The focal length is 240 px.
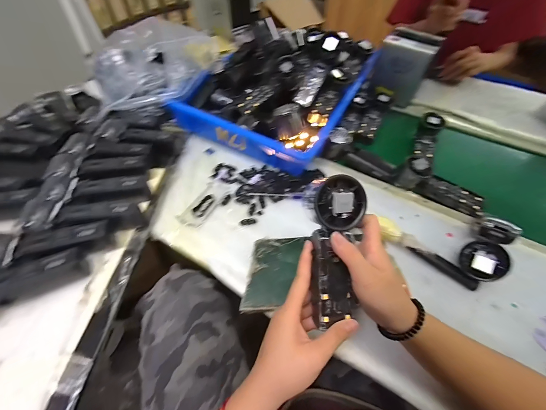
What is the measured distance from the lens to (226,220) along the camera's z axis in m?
0.444

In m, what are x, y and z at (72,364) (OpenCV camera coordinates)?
(-0.244, 0.193, 0.294)

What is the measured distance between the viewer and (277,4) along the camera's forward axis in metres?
1.454

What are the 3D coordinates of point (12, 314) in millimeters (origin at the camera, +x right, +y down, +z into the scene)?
(-340, 142, 315)

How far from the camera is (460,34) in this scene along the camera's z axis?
0.896 m

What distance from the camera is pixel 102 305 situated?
338 millimetres

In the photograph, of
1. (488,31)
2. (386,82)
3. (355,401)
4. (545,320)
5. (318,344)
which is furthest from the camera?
(488,31)

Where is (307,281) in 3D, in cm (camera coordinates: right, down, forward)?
(3.7, 8.1, 25.8)

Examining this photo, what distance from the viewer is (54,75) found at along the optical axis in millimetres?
1103

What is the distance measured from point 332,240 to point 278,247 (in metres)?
0.147

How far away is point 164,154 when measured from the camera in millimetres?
512

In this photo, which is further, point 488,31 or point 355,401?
point 488,31

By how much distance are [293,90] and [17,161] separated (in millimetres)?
580

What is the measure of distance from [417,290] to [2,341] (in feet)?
1.876

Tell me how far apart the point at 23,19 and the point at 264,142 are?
125.8 centimetres

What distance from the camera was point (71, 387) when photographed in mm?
281

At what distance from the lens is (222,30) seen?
969 mm

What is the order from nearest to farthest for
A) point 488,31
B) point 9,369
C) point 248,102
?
point 9,369, point 248,102, point 488,31

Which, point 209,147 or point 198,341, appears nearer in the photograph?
point 198,341

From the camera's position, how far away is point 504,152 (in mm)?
650

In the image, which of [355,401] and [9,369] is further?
[355,401]

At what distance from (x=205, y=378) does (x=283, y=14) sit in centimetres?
180.6

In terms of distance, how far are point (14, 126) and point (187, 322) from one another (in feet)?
1.959
